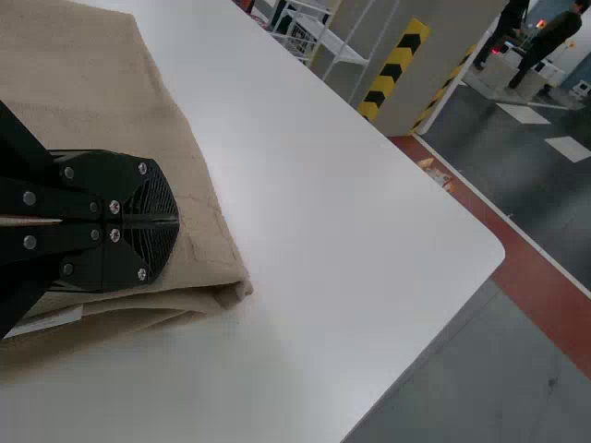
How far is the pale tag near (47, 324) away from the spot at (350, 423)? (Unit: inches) They're about 7.4in apart.
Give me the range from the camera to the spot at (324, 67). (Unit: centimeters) Approximately 232.1cm.
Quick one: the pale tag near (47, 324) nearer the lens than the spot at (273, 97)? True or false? true
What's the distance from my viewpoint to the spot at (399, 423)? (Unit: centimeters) Around 124.0cm.
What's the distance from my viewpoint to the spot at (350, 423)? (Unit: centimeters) It's about 23.6cm away.
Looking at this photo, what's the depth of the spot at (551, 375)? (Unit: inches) Close to 67.7in.
